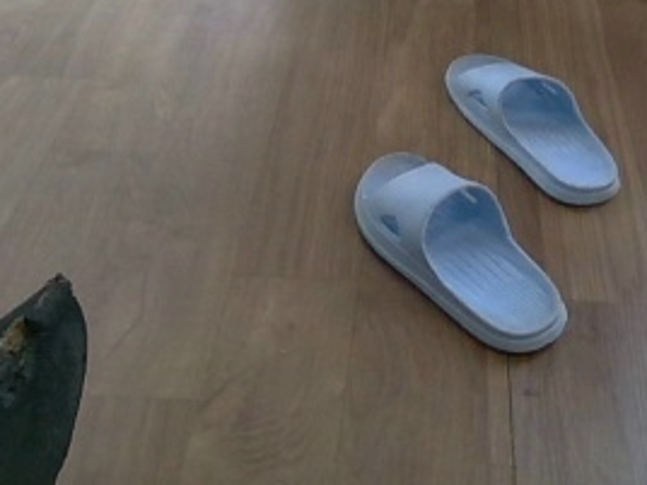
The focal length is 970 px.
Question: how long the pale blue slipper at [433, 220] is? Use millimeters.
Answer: Approx. 218mm.

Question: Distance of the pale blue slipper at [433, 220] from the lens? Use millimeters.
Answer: Approx. 768mm.

